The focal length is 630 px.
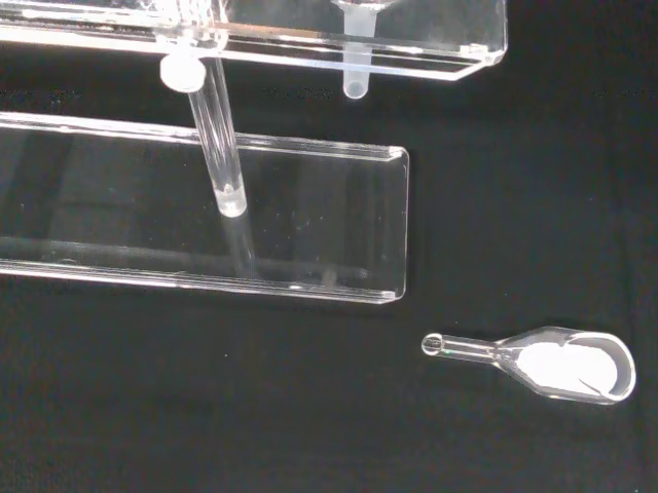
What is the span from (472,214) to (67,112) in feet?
0.81

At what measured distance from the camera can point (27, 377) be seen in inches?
12.42

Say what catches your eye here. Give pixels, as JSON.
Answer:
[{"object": "clear scoop", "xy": [555, 361]}]

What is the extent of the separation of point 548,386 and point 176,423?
18.8 centimetres

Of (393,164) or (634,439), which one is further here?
(393,164)

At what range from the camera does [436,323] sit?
0.34 m

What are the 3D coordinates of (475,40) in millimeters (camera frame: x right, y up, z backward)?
(41, 59, -180)

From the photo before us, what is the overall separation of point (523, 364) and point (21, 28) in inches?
10.56

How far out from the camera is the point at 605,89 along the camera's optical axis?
405 millimetres

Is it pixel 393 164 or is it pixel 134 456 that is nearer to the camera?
pixel 134 456

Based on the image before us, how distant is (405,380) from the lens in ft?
1.06

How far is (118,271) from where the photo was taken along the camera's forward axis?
1.115 feet

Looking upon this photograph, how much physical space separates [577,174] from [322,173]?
0.15 meters

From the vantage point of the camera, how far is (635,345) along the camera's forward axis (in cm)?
33.9

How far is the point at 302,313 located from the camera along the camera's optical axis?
0.34 metres

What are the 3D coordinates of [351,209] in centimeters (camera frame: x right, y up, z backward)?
(1.1, 2.2, -36.2)

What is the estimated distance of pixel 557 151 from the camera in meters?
0.39
